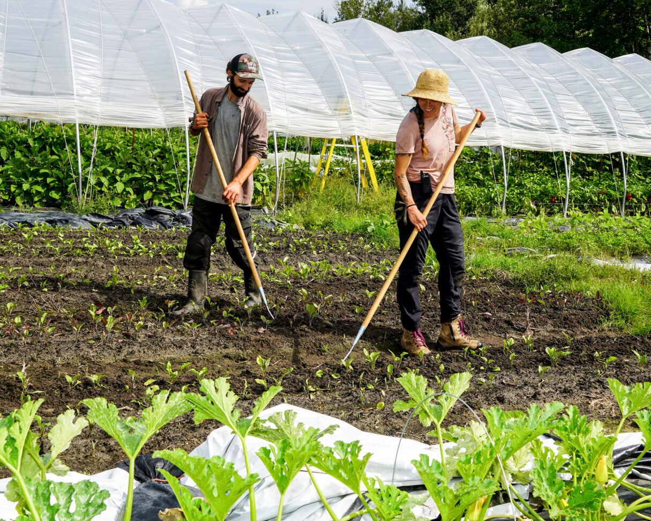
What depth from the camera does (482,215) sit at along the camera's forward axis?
11.6m

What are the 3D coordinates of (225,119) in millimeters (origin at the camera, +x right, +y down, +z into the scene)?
(-761, -1072, 4729)

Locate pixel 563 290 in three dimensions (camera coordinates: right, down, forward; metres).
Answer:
(2.35, 0.29, 6.11)

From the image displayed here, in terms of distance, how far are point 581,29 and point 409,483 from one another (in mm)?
28995

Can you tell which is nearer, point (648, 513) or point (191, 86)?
point (648, 513)

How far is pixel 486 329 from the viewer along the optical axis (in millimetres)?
4940

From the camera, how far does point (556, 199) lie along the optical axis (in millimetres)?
12671

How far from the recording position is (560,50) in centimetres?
2694

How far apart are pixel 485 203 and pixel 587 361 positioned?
799 centimetres

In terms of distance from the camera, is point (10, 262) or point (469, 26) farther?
point (469, 26)

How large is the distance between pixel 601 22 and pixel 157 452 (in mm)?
29060

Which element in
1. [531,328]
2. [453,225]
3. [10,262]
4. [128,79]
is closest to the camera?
[453,225]

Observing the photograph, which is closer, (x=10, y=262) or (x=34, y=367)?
(x=34, y=367)

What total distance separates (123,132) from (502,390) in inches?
395

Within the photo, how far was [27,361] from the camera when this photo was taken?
12.2 ft

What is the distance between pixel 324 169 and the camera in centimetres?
1190

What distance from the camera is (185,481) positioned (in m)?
2.30

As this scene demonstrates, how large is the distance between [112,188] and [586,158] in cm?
1067

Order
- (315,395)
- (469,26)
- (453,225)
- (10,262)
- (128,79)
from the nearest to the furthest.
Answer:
(315,395) → (453,225) → (10,262) → (128,79) → (469,26)

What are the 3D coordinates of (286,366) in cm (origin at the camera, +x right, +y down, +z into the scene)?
(-25, 68, 395)

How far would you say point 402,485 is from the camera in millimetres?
2321

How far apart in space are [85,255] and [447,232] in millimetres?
4081

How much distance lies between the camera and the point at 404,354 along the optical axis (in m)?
4.15
